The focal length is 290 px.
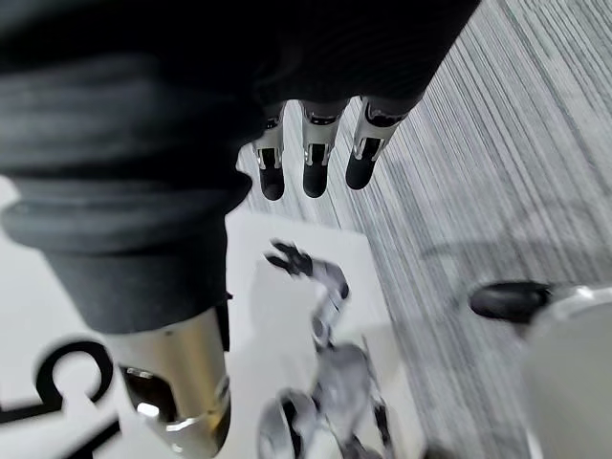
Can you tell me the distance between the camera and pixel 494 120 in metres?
0.51

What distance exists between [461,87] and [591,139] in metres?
0.22

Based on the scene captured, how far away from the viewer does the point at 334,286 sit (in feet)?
1.43

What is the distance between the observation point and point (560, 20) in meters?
0.46

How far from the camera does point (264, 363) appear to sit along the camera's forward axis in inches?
11.18

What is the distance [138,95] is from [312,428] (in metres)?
0.35

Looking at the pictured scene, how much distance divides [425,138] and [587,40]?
27.2 centimetres

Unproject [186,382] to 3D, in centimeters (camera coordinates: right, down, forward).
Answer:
(-2.9, 3.6, 7.4)

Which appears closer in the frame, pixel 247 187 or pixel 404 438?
pixel 247 187

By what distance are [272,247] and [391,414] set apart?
0.35m

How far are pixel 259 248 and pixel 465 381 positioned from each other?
1.599ft

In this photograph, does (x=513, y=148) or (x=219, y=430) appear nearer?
(x=219, y=430)

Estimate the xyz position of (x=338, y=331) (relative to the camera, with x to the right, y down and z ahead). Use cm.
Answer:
(5.7, 12.7, 40.8)

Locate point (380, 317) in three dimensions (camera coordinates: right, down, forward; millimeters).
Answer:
(155, 145, 549)

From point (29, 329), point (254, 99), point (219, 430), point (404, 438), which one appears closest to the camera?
point (254, 99)

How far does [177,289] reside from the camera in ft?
0.20

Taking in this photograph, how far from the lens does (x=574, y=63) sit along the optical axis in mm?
449

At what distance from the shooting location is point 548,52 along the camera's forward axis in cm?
46.7

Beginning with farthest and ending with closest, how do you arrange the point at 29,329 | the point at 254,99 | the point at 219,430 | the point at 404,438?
the point at 404,438, the point at 29,329, the point at 219,430, the point at 254,99

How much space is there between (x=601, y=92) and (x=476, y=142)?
179mm

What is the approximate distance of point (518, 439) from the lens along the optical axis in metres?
0.49

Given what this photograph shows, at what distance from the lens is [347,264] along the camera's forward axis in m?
0.51

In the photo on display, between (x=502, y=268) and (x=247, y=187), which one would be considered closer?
(x=247, y=187)
